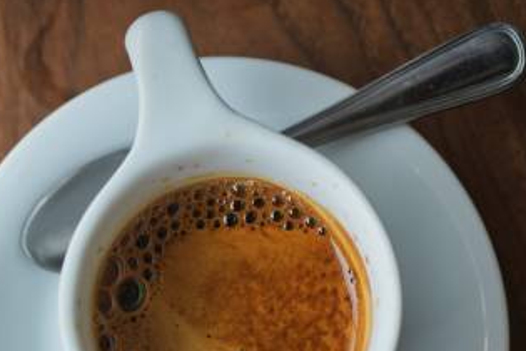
The cup handle at 171,84 — real length in centimetres? Reply in plain English. -> That's around 2.6cm.
Tell me the distance between the camera and the cup rim at 85,288. Answer in centimetres. Reply in plain English. -> It's 25.4cm away.
Distance between the cup handle at 171,84 and the white espresso cup at 189,156 please
Answer in centimetres. Reply in plain English. -> About 1.5cm.
Distance of the cup handle at 171,84 from the lens in centimetres? Reply in plain English. -> 24.9cm, roughly.
